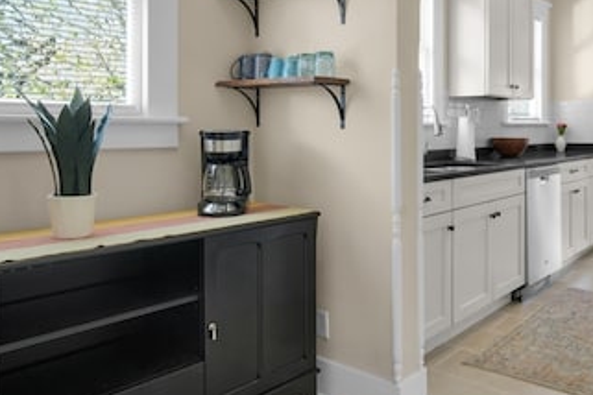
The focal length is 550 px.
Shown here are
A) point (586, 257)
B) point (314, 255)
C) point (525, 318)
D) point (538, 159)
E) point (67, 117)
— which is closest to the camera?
point (67, 117)

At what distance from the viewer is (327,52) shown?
7.65 feet

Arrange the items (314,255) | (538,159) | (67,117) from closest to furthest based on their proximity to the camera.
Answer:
(67,117) → (314,255) → (538,159)

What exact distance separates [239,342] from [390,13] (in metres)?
1.41

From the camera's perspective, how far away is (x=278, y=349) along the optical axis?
2.32 m

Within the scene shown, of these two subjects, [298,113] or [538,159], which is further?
[538,159]

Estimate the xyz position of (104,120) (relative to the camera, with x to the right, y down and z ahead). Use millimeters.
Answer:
(-651, -281, 2070)

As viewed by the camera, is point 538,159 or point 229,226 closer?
point 229,226

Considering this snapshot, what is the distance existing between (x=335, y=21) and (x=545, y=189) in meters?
2.26

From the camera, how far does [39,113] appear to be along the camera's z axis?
6.52 ft

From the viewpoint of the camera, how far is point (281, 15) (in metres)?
2.62

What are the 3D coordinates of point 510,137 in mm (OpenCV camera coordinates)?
(1979, -547, 4744)

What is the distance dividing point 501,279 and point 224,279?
197 centimetres

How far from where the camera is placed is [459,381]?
263 cm

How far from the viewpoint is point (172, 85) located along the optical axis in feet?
8.29

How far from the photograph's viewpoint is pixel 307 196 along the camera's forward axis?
2.60m

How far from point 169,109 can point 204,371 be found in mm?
1109

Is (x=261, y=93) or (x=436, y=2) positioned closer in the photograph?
(x=261, y=93)

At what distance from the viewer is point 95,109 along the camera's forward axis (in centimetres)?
239

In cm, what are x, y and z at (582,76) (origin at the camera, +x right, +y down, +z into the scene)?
(309, -130, 535)

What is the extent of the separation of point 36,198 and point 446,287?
75.5 inches

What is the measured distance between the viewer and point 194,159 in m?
2.67

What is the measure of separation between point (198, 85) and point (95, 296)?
100 centimetres
